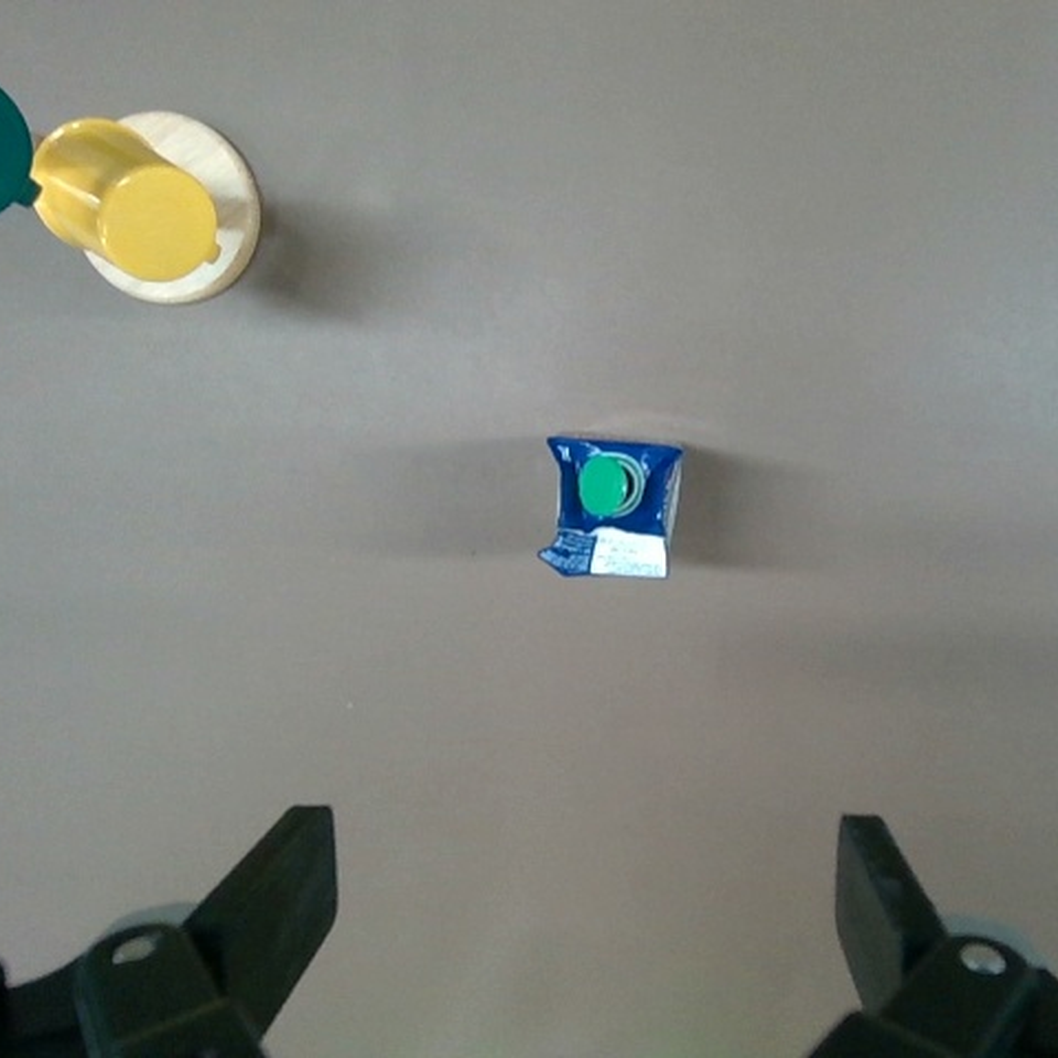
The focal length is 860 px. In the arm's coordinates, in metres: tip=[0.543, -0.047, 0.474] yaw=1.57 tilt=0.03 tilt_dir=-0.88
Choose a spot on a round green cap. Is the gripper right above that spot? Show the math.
Round green cap: pixel (607, 483)
Going straight down, the gripper lands at: (643, 553)
Offset right in the picture: about -0.012 m
Offset up in the picture: about 0.061 m
Picture right, in the arm's axes = (cos(yaw), sin(yaw)) = (cos(1.57), sin(1.57)) = (0.001, 1.000)
Picture up, in the arm's axes = (-sin(yaw), cos(yaw)) = (-1.000, 0.001)
Move = offset right * picture right + offset up * picture up = -0.012 * (0.001, 1.000) + 0.061 * (-1.000, 0.001) = (-0.061, -0.012) m
Target = tip + move = (0.543, -0.047) + (-0.061, -0.012) = (0.482, -0.059) m
Length of the move = sqrt((-0.061)^2 + (-0.012)^2) = 0.062 m
Lined up (within 0.02 m)? 0.062 >= 0.02, so no
